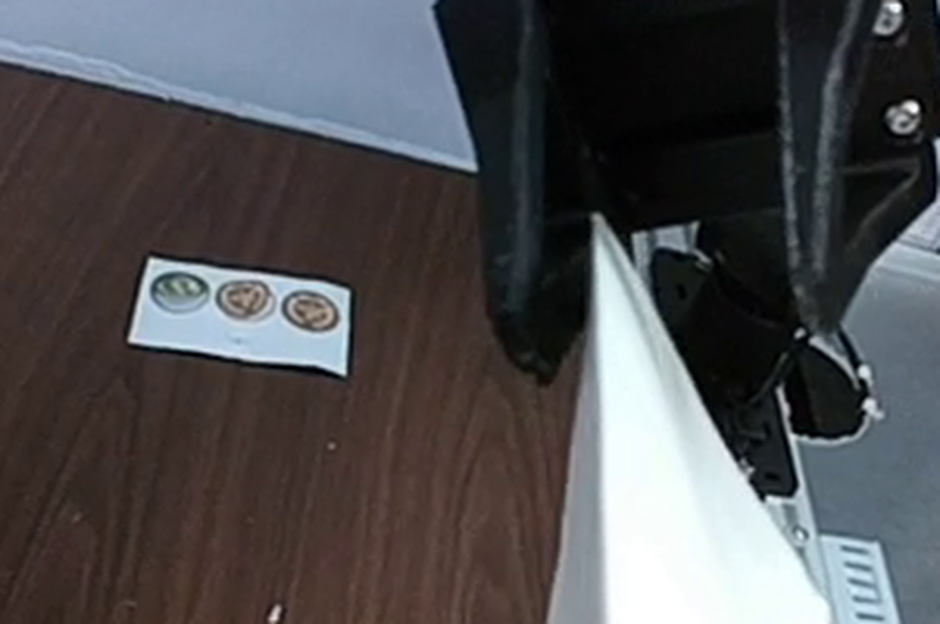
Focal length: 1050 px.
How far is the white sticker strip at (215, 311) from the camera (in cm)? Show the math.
Real span ≈ 11.5 cm
Edge pixels: (137, 300), (347, 330)
Span in pixels = √((347 - 137)² + (330 - 300)²) = 212 px
Distance = focal length × real span / span in pixels = 1050 × 11.5 / 212 = 57.0 cm
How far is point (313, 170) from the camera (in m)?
0.66
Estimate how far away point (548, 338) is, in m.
0.16
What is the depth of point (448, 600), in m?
0.45
